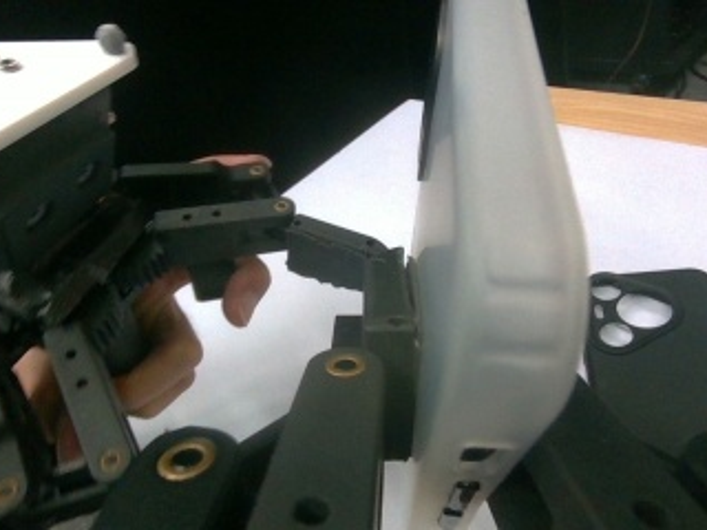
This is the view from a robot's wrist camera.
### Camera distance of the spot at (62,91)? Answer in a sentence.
The spot at (62,91) sits about 4.5 inches away.

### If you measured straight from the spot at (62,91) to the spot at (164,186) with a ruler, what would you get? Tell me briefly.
Roughly 2.6 inches in a straight line.

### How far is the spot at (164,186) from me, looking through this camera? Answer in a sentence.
It's roughly 7.0 inches from the lens.

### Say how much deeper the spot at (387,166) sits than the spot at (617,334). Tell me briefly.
Around 9.4 inches, I think.

